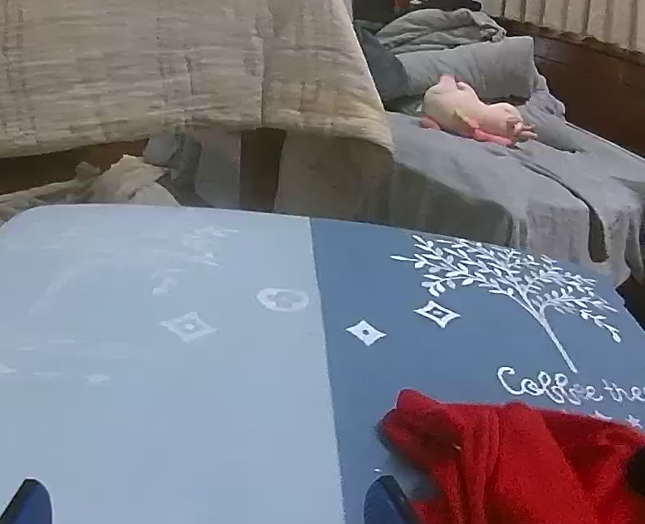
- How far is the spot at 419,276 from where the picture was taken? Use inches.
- 15.4 in
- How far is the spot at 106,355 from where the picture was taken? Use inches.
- 9.7 in
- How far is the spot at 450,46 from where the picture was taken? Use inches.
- 66.7 in
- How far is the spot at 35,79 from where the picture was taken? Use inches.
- 19.7 in
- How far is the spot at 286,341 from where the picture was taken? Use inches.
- 11.1 in
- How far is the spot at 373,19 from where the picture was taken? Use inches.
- 113.1 in
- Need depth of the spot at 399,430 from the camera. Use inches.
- 8.7 in
